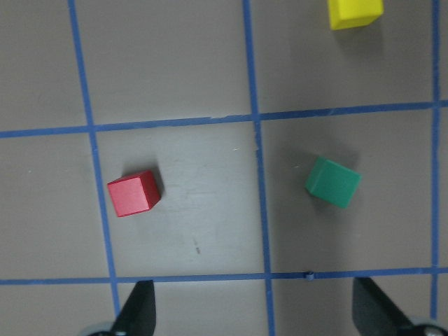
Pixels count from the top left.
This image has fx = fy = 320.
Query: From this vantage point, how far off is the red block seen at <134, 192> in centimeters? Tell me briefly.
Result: Depth: 42.9 centimeters.
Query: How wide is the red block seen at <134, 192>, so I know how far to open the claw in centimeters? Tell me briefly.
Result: Roughly 6.4 centimeters.
